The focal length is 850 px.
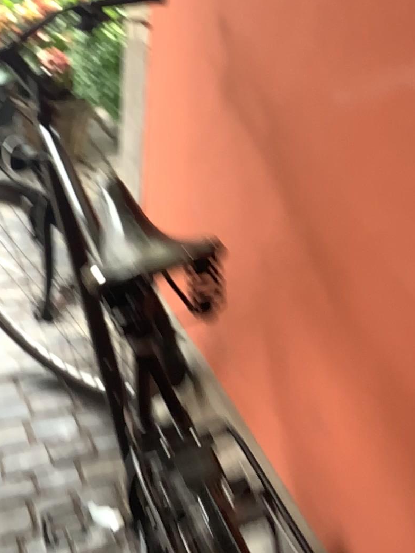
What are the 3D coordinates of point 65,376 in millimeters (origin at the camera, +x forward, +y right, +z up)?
(2309, -382, -267)

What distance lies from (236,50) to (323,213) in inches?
15.8

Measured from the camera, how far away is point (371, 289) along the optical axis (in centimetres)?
123

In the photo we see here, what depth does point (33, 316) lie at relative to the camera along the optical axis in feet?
8.28

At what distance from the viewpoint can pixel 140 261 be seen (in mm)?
950

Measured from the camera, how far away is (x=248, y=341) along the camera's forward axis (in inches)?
66.2

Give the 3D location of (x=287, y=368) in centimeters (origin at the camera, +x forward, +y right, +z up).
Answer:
(155, 14, -16)

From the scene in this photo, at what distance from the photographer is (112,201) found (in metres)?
0.99

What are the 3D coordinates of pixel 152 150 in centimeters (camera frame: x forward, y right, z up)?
(206, -13, 31)

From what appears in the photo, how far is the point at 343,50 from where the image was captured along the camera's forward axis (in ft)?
3.94

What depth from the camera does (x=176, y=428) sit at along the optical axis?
1127 millimetres

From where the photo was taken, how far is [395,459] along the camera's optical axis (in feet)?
4.06

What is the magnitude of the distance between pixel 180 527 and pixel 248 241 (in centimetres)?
71

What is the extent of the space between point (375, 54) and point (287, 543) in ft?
2.05

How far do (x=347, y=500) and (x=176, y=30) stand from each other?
39.8 inches

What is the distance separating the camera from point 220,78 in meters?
1.64
